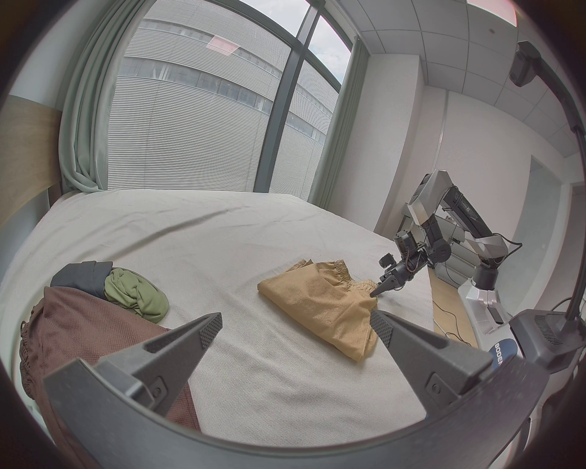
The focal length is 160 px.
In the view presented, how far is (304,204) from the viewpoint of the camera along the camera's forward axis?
1441 millimetres

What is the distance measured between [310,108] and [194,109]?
47.95 inches

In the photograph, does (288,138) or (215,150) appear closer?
(215,150)

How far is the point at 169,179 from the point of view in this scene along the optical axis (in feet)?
3.031

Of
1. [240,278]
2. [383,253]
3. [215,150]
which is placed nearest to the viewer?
[240,278]

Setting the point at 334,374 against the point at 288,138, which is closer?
the point at 334,374

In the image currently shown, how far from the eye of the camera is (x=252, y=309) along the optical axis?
29.1 centimetres

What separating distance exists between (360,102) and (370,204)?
1484 millimetres

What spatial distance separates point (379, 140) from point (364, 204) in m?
0.881

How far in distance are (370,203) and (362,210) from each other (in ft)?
0.453

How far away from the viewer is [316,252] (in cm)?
59.0

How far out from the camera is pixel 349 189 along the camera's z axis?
81.95 inches

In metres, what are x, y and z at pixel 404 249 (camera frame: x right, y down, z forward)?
(0.296, 0.038, 0.361)

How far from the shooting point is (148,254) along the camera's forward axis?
31.4 centimetres

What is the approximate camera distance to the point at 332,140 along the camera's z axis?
5.742 ft

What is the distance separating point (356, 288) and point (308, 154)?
1.766 m

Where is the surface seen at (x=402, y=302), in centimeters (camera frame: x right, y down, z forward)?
(35.3, 21.8, 41.8)

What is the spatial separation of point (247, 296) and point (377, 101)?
8.610 ft

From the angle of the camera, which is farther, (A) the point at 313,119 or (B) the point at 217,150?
(A) the point at 313,119

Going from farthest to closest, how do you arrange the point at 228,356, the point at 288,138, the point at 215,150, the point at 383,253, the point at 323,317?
the point at 288,138 → the point at 215,150 → the point at 383,253 → the point at 323,317 → the point at 228,356

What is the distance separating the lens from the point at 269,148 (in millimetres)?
1391

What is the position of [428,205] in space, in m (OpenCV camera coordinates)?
(0.348, -0.073, 0.323)

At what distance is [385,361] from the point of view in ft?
0.746
